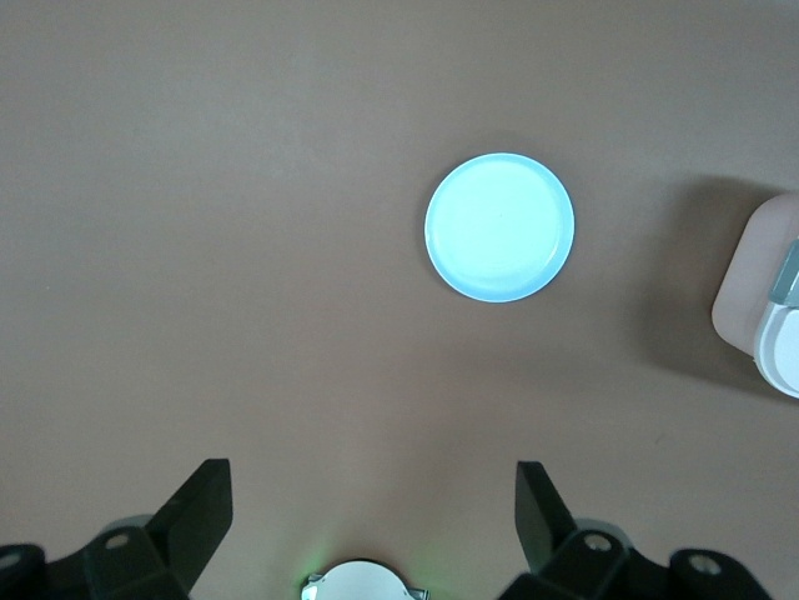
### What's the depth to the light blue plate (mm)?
616 mm

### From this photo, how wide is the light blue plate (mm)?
186 mm

